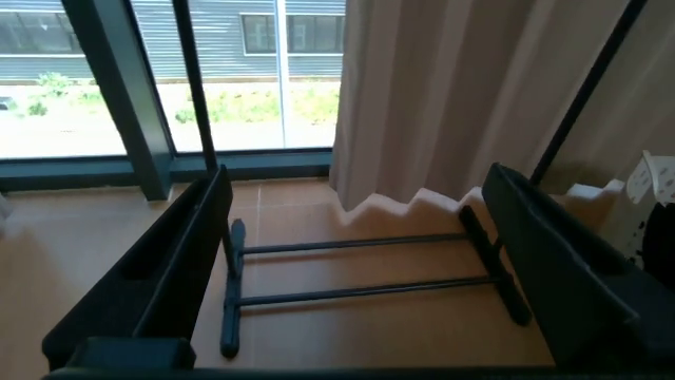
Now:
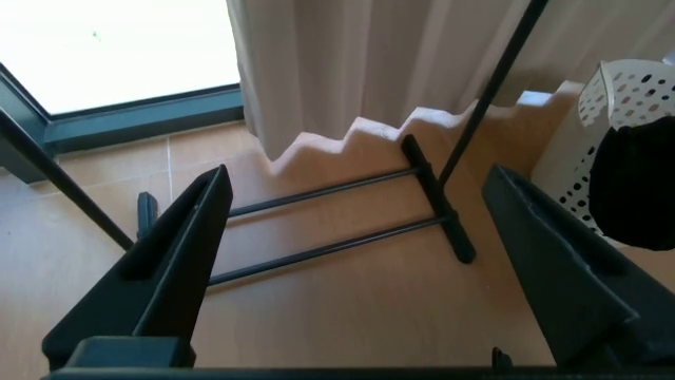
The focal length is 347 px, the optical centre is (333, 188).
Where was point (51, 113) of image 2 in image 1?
[178, 151]
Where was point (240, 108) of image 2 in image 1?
[326, 166]
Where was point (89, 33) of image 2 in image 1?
[228, 96]
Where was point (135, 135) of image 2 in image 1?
[236, 177]
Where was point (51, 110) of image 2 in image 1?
[178, 149]
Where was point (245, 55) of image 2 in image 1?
[348, 118]
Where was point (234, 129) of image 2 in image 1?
[316, 183]
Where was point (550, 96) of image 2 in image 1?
[599, 191]
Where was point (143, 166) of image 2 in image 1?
[238, 201]
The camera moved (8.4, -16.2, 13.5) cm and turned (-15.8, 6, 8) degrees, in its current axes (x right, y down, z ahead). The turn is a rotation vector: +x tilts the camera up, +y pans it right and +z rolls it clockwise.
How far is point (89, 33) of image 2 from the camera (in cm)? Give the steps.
Match in image 1: (228, 96)
Lens distortion: small
Without the rotation = (228, 96) rotated by (15.8, -6, -8) degrees = (150, -2)
Disparity in x = 150 - 89 = 61 px
Pixels from centre = 150 - 333 = -183 px
Depth = (focal length * move right - pixels from centre * move ahead) / disparity = (347 * 8.4 - (-183) * 13.5) / 61 = (2914.8 - (-2470.5)) / 61 = 5385.3 / 61 = 88.3 cm
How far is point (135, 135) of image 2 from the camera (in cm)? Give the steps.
Match in image 1: (236, 177)
Lens distortion: small
Without the rotation = (236, 177) rotated by (15.8, -6, -8) degrees = (182, 94)
Disparity in x = 182 - 135 = 47 px
Pixels from centre = 182 - 333 = -151 px
Depth = (focal length * move right - pixels from centre * move ahead) / disparity = (347 * 8.4 - (-151) * 13.5) / 47 = (2914.8 - (-2038.5)) / 47 = 4953.3 / 47 = 105.4 cm
